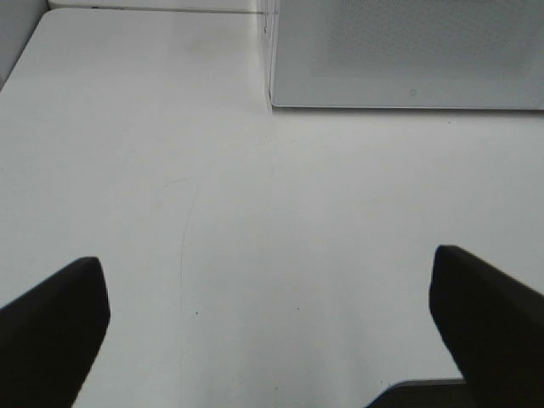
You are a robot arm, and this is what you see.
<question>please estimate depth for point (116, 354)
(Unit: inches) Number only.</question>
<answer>13.5</answer>
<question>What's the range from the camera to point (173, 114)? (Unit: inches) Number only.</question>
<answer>21.2</answer>
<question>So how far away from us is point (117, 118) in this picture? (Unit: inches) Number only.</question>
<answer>20.9</answer>
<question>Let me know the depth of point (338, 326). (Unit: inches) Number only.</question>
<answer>14.2</answer>
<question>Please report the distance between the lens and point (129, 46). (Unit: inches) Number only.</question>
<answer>25.1</answer>
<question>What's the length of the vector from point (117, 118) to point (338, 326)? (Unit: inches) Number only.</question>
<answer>14.4</answer>
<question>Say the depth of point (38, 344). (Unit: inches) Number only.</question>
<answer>3.5</answer>
